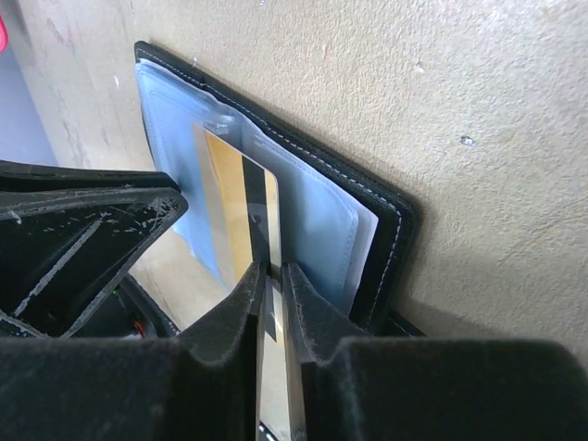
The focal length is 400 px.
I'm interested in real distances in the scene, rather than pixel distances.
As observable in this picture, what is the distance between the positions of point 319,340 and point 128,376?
49 mm

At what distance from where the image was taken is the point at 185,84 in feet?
0.525

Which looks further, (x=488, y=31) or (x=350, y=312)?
(x=350, y=312)

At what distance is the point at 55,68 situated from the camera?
35.9 cm

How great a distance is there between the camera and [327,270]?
0.128 meters

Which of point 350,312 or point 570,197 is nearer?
point 570,197

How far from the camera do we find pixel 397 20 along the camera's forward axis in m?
0.087

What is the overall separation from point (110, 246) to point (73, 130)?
296 millimetres

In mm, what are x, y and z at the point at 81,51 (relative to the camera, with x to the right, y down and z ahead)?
(-150, -119, 277)

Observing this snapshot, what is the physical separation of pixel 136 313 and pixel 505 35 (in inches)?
17.86

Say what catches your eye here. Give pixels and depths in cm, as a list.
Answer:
- open card holder (313,207): 12.3 cm
- gold-tan card (234,183): 14.9 cm

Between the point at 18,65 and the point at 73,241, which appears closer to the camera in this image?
the point at 73,241

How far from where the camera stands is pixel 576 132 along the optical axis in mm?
70

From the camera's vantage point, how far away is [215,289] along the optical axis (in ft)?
0.810

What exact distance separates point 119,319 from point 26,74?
34.0 centimetres

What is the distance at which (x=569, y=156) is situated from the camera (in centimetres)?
7.2

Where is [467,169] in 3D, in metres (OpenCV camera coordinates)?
(0.037, -0.011, 0.088)

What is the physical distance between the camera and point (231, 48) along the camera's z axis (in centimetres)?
13.8
